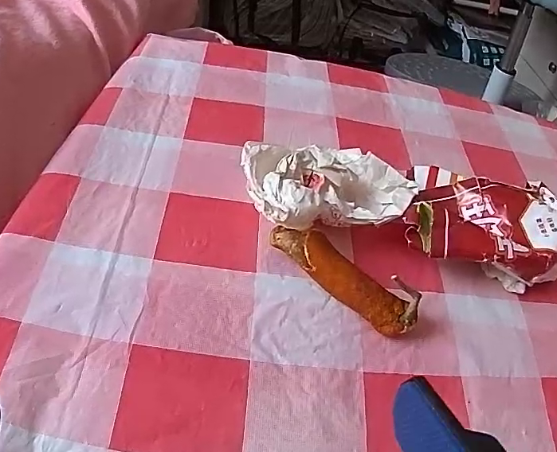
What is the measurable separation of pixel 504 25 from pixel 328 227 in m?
1.383

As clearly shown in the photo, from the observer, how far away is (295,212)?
0.260 meters

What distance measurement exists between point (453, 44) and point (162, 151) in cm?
133.6

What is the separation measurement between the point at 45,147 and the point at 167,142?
3.37 inches

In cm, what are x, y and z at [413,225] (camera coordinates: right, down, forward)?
(7.8, -0.1, 27.6)

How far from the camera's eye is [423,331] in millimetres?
257

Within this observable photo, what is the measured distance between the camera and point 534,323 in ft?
0.896

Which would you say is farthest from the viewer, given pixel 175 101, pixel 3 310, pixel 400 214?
pixel 175 101

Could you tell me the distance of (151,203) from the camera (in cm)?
28.8

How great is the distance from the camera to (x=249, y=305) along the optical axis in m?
0.249

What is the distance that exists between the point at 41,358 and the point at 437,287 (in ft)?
0.721

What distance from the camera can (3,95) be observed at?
11.47 inches

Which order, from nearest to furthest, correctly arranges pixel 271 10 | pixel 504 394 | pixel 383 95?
pixel 504 394 < pixel 383 95 < pixel 271 10

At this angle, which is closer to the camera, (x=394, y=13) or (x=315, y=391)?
(x=315, y=391)

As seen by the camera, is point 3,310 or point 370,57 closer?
point 3,310

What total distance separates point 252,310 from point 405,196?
11.8 centimetres

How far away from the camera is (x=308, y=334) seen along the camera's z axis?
24.3cm

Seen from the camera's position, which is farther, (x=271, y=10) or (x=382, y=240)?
(x=271, y=10)

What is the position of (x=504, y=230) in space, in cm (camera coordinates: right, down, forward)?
(14.7, 0.2, 29.5)

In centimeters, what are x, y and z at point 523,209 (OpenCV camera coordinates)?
(16.2, -1.2, 29.4)

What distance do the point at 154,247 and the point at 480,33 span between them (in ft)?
4.489

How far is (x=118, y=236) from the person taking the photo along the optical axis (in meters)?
0.265

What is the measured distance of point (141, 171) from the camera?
1.001 ft
